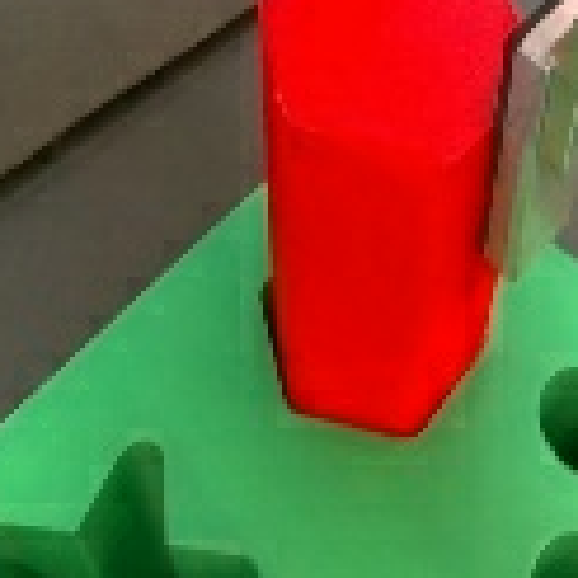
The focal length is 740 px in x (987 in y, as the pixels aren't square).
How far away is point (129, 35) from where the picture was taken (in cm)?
29.0

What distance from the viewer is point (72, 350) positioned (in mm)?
236

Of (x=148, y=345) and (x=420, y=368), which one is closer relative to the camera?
(x=420, y=368)

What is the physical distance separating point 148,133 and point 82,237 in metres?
0.043

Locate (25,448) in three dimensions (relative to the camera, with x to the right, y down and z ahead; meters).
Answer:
(-0.055, 0.025, 0.161)

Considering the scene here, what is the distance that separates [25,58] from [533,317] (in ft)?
0.637

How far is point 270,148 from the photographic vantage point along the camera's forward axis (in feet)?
0.402

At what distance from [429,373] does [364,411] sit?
16 mm

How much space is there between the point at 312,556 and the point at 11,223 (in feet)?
0.553

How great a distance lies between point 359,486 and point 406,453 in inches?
0.45

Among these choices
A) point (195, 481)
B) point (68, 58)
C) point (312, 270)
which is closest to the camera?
point (312, 270)

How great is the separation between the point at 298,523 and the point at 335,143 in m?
0.063

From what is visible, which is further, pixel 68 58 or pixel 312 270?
pixel 68 58

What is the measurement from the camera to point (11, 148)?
0.270 metres

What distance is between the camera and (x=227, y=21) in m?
0.310

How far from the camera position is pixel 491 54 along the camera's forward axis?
0.119 meters

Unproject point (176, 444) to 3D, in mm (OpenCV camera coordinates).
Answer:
(-23, 25, 159)

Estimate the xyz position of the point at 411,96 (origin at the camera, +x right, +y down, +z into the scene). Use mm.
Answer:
(19, -23, 114)

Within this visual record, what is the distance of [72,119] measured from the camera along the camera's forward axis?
280 millimetres

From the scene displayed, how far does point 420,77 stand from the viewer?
0.116 m

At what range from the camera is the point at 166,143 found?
11.14 inches

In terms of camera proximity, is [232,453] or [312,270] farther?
[232,453]

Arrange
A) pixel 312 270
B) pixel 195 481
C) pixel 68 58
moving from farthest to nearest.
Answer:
pixel 68 58 → pixel 195 481 → pixel 312 270
